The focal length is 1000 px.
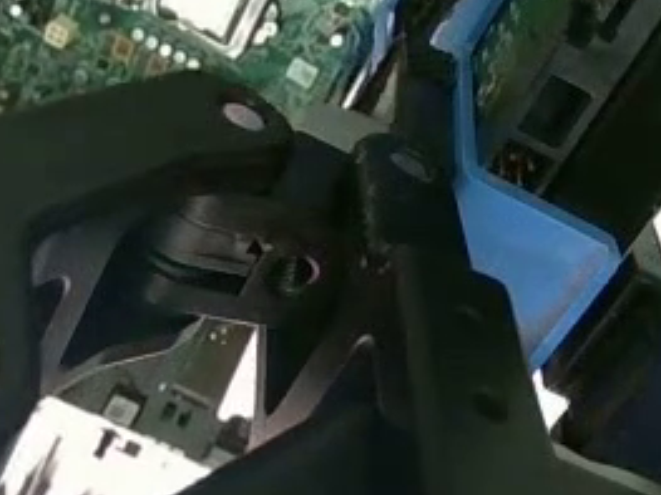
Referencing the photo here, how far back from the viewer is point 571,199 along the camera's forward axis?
0.425 feet

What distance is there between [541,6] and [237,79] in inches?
14.57

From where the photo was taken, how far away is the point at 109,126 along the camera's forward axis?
10.2 cm

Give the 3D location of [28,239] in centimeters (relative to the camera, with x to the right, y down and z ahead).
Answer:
(-2.5, -0.1, 8.5)

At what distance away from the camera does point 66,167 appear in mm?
94

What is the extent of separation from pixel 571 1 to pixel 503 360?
54 mm

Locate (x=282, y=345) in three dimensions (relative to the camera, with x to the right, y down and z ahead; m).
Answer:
(-0.005, 0.011, 0.115)

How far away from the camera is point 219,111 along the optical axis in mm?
112

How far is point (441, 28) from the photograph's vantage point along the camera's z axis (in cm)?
16.3

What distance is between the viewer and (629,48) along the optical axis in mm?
119

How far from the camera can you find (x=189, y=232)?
4.28 inches

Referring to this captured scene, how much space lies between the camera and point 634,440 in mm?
117

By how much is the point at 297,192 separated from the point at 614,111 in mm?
41

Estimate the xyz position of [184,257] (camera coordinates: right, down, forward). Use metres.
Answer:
(-0.015, 0.001, 0.110)

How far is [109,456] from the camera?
0.411m

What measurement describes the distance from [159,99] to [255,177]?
0.013 metres

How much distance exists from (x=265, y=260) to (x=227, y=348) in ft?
1.238
